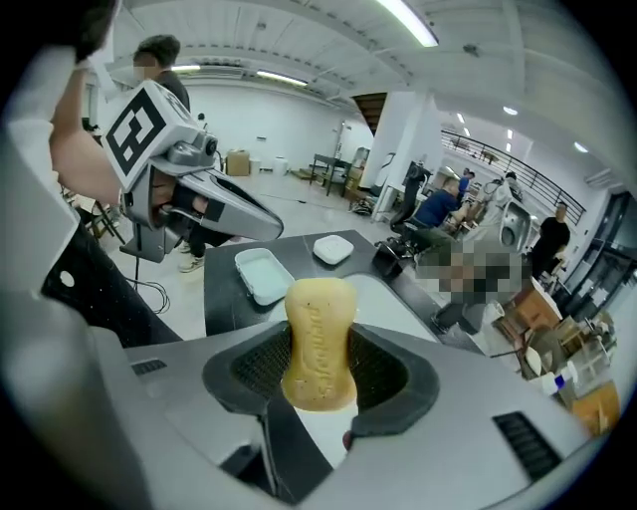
From where the picture was taken, the spot at (279, 179) is about 3.93 metres away.
In camera coordinates, the tray at (264, 274) has a depth of 0.28 metres.
Looking at the spot at (267, 305) and the spot at (403, 190), the one further back is the spot at (403, 190).
The spot at (375, 127) has a depth from the camera of 3.62 metres.
The real-world distance between the tray at (264, 274) and the spot at (337, 296) is approximately 0.22 metres.
